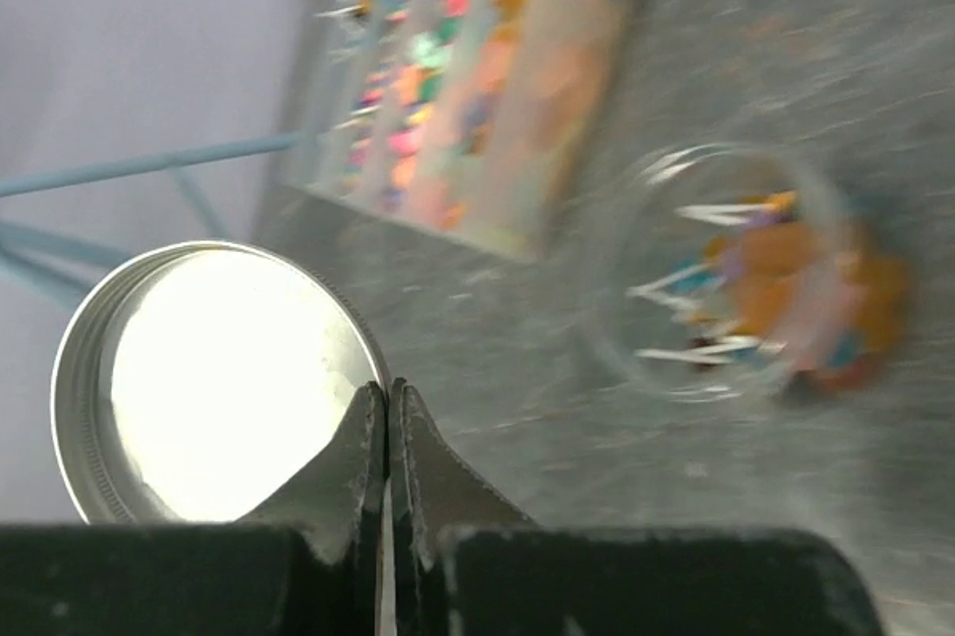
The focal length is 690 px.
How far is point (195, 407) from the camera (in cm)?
16.1
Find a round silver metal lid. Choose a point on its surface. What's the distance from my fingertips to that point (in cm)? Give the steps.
Where the fingertips would meet: at (389, 399), depth ≈ 15.0 cm
Round silver metal lid: at (219, 357), depth ≈ 15.8 cm
Ahead = object depth − fingertip depth = 15.8 − 15.0 = 0.8 cm
Right of the fingertips ≈ -3.9 cm
Down from the fingertips ≈ -0.8 cm
Total distance = √(ahead² + right² + down²) = √(0.8² + (-3.9)² + (-0.8)²) = 4.1 cm
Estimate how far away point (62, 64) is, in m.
0.769
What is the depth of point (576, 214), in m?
0.346
